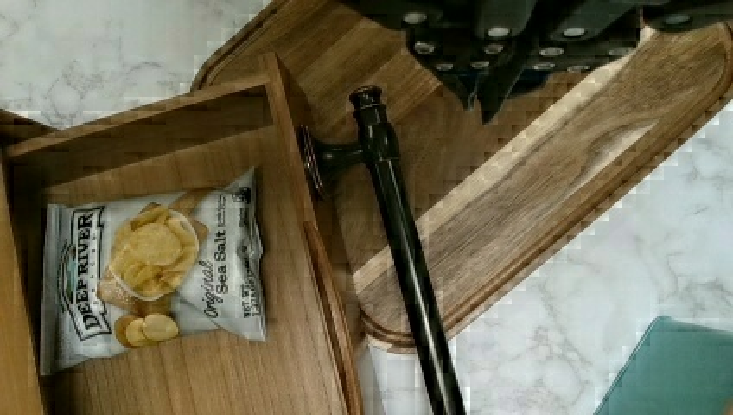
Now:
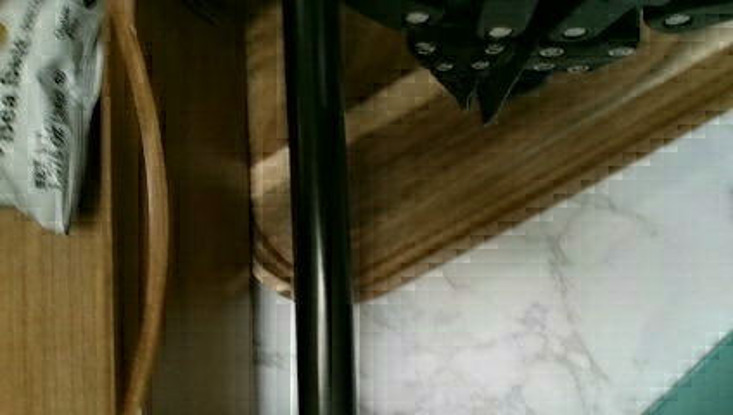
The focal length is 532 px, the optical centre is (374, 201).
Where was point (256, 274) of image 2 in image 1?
[369, 342]
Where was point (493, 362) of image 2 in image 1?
[522, 367]
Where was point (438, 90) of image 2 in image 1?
[457, 210]
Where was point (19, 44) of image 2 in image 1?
[219, 234]
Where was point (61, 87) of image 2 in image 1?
[246, 254]
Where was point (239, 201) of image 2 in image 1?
[354, 299]
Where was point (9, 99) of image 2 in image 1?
[222, 268]
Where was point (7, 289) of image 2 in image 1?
[213, 384]
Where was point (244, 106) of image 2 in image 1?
[342, 239]
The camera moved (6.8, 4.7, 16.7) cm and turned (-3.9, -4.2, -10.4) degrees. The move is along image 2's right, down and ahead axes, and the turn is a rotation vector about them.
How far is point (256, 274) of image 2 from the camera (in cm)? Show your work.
In image 1: (369, 342)
Lens distortion: small
Corrected for the turn = (369, 342) rotated by (3.9, 4.2, 10.4) degrees = (386, 304)
Shift in x = 386 − 256 = 130 px
Pixels from centre = 386 − 374 = 12 px
Depth = (focal length × move right − pixels from centre × move ahead) ÷ shift = (532 × 6.8 − 12 × 16.7) ÷ 130 = (3617.6 − 200.4) ÷ 130 = 3417.2 ÷ 130 = 26.3 cm
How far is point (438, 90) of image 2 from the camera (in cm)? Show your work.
In image 1: (457, 210)
Lens distortion: small
Corrected for the turn = (457, 210) rotated by (3.9, 4.2, 10.4) degrees = (498, 192)
Shift in y = 192 − 90 = 102 px
Pixels from centre = 192 − 201 = -9 px
Depth = (focal length × move down − pixels from centre × move ahead) ÷ shift = (532 × 4.7 − (-9) × 16.7) ÷ 102 = (2500.4 − (-150.3)) ÷ 102 = 2650.7 ÷ 102 = 26.0 cm
